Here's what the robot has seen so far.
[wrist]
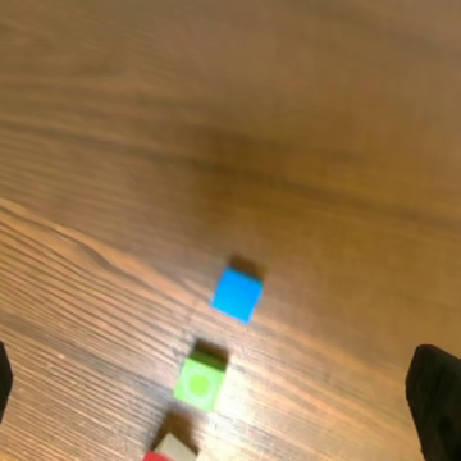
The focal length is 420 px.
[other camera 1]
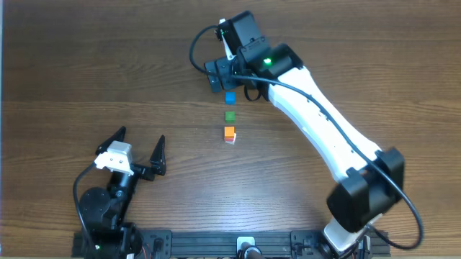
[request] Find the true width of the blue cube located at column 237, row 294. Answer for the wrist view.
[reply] approximately 0.026 m
